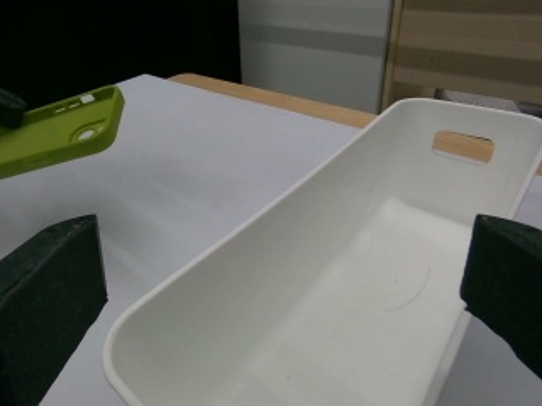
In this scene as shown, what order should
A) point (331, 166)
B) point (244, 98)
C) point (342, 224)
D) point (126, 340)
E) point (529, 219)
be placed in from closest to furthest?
point (126, 340) → point (331, 166) → point (342, 224) → point (529, 219) → point (244, 98)

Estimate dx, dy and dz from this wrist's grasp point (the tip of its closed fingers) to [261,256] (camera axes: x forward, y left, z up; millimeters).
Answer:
(77, 7, -21)

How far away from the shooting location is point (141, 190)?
1.222 ft

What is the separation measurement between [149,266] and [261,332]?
0.367 feet

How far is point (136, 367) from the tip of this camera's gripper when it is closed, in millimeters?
82

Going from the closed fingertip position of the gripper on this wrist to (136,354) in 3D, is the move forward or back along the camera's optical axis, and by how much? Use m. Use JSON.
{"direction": "forward", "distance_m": 0.025}

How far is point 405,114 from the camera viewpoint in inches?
11.28

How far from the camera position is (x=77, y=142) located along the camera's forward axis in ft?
0.797

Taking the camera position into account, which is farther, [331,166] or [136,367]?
[331,166]

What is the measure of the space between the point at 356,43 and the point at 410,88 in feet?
1.190

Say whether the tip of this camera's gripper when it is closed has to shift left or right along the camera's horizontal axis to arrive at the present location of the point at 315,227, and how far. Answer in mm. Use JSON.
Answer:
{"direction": "right", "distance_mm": 26}

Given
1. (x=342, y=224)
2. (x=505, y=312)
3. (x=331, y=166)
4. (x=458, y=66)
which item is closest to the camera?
(x=505, y=312)

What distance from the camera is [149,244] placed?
303 millimetres

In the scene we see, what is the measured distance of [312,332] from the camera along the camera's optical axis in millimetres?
229

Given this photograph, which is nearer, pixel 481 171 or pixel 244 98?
pixel 481 171

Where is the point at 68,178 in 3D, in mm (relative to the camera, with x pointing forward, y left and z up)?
(399, 227, 28)

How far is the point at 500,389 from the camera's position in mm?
200

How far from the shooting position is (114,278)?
0.271 m

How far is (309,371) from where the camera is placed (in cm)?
20.9

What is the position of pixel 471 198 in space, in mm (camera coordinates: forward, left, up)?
(294, -155, 3)

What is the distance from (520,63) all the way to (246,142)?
1212 millimetres

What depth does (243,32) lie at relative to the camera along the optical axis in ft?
5.989

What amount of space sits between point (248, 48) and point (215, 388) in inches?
74.19

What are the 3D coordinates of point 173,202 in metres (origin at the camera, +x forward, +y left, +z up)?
(0.353, 0.095, 0.001)

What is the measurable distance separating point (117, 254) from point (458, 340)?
0.254 meters

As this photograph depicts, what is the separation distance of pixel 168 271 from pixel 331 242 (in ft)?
0.404

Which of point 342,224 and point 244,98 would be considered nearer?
point 342,224
